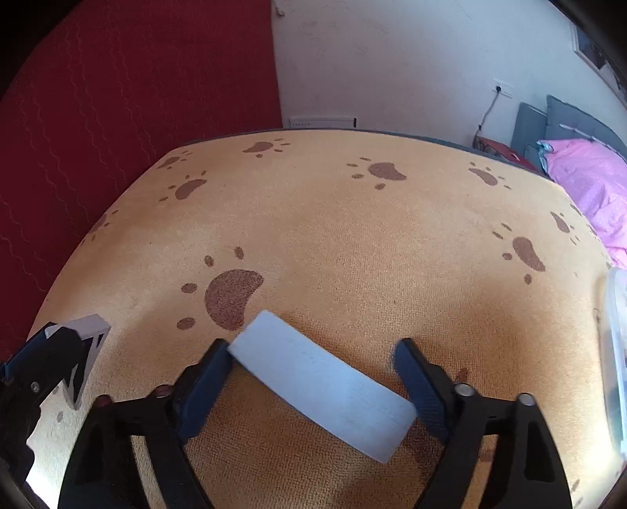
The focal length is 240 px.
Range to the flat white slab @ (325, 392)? 9.8 cm.
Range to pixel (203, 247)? 18.1 cm.
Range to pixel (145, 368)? 11.8 cm.
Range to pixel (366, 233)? 17.9 cm.
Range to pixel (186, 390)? 7.1 cm.
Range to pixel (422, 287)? 14.6 cm.
